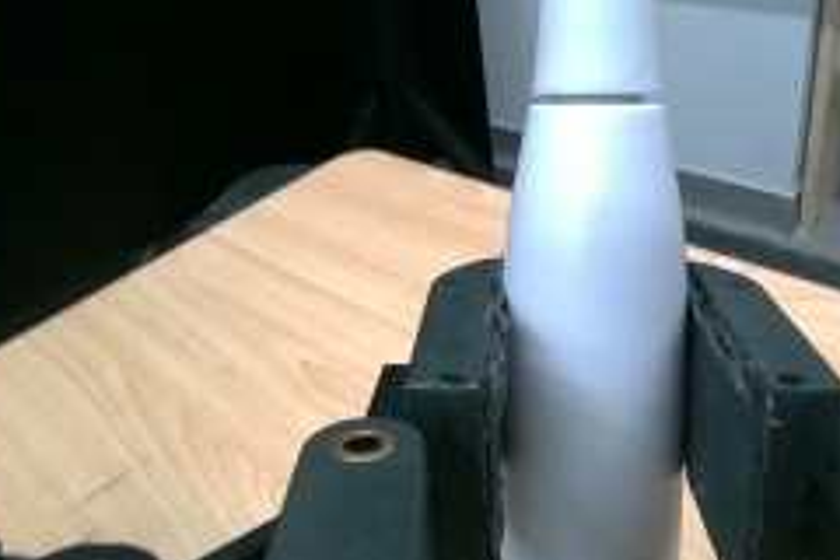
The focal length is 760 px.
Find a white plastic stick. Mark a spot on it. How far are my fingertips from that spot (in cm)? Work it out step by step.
Where the fingertips would meet: at (584, 320), depth ≈ 11.2 cm
White plastic stick: at (593, 250), depth ≈ 8.8 cm
Ahead = object depth - fingertip depth = 8.8 - 11.2 = -2.4 cm
Right of the fingertips ≈ -0.1 cm
Down from the fingertips ≈ -1.0 cm
Distance = √(ahead² + right² + down²) = √((-2.4)² + (-0.1)² + (-1.0)²) = 2.6 cm
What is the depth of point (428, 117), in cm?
145.6
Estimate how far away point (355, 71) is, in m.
1.523
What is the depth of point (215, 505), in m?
0.308
